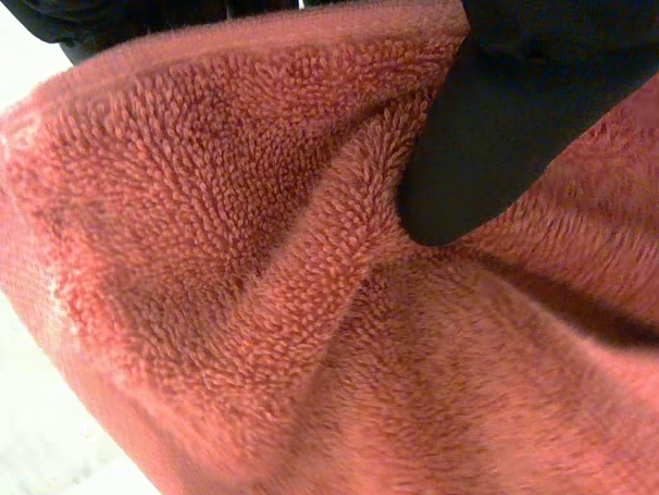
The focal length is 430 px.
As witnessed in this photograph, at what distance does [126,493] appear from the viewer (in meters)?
0.463

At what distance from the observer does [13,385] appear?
18.84 inches

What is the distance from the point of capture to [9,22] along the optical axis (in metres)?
0.494

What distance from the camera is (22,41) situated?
498mm

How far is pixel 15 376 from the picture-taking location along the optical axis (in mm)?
480

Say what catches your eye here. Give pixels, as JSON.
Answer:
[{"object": "towel", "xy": [247, 293]}]

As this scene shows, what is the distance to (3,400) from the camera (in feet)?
1.556

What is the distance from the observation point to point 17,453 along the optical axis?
0.477 metres
